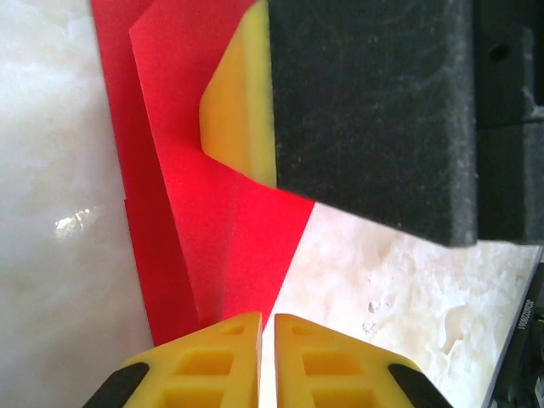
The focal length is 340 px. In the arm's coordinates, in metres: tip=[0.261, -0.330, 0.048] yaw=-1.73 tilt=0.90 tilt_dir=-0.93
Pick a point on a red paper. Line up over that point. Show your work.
Red paper: pixel (214, 267)
Going straight down, the gripper lands at: (206, 313)
Gap right in the image ≈ -0.003 m
Gap up in the image ≈ 0.016 m
Image right, in the arm's axes = (cos(yaw), sin(yaw)) = (cos(-1.73), sin(-1.73)) = (-0.159, -0.987)
Image up, in the arm's axes = (-sin(yaw), cos(yaw)) = (0.987, -0.159)
Move = gap right × image right + gap up × image up = -0.003 × (-0.159, -0.987) + 0.016 × (0.987, -0.159) = (0.016, 0.000) m
New position = tip + move = (0.261, -0.330) + (0.016, 0.000) = (0.277, -0.330) m
Length of the move = √(0.016² + 0.000²) = 0.016 m
Lined up to begin with (within 0.02 m)? 0.016 < 0.02, so yes
